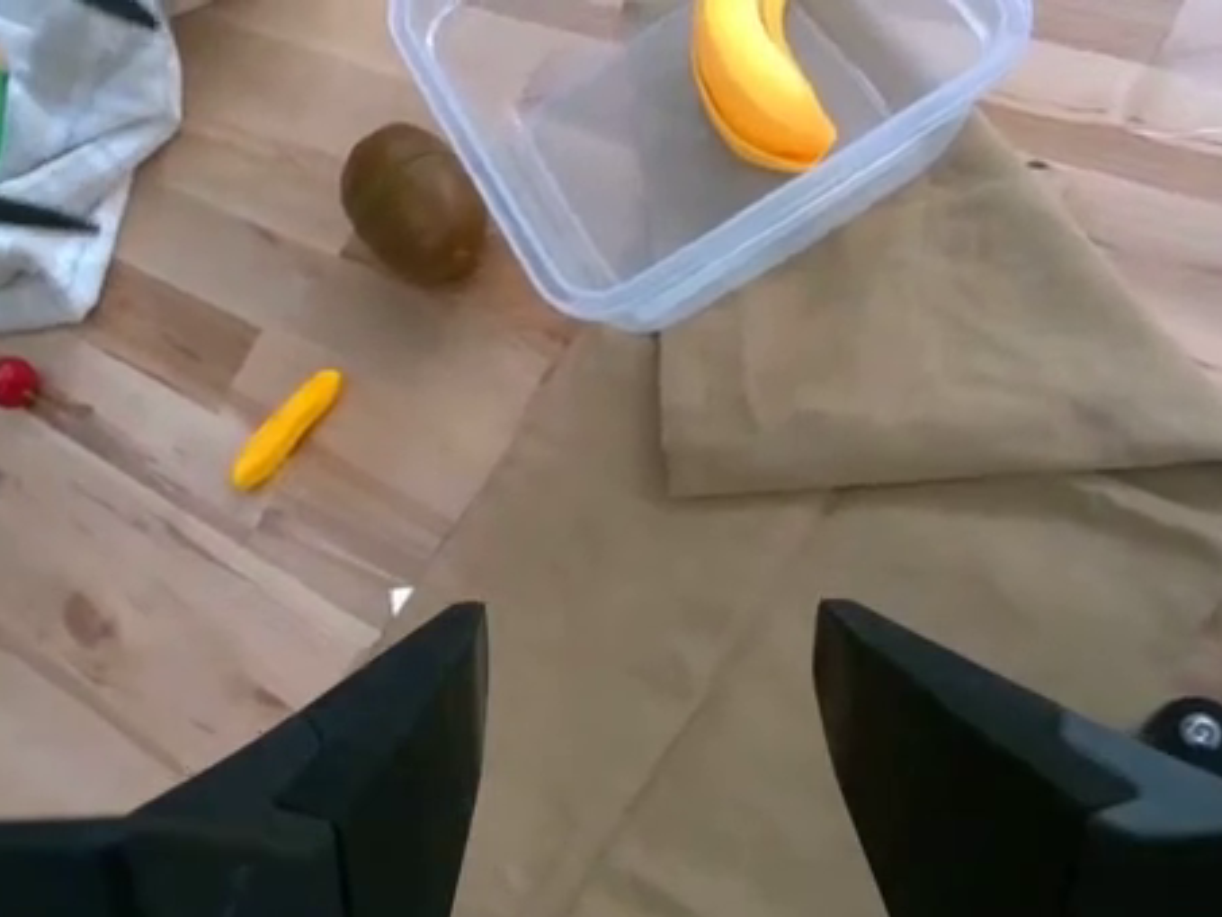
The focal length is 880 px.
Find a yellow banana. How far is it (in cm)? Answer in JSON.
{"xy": [770, 120], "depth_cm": 31.8}
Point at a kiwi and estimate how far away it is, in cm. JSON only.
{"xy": [411, 200], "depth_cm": 33.8}
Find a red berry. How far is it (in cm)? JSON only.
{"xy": [9, 376], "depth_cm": 41.7}
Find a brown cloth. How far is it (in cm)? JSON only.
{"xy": [937, 368], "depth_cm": 31.0}
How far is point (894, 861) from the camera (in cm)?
8.6
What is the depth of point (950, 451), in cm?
30.0
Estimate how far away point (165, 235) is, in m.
0.429
